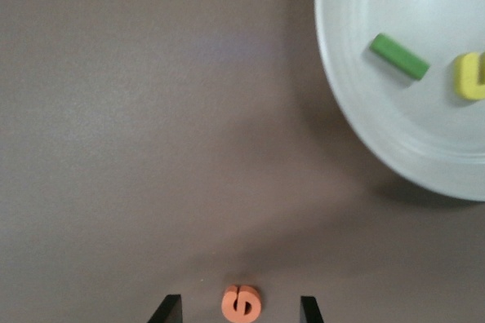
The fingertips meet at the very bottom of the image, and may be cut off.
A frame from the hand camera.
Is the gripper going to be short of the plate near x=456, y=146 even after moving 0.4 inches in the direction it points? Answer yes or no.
Yes
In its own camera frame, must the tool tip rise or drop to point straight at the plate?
up
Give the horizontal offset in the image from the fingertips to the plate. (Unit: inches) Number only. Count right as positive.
4.7
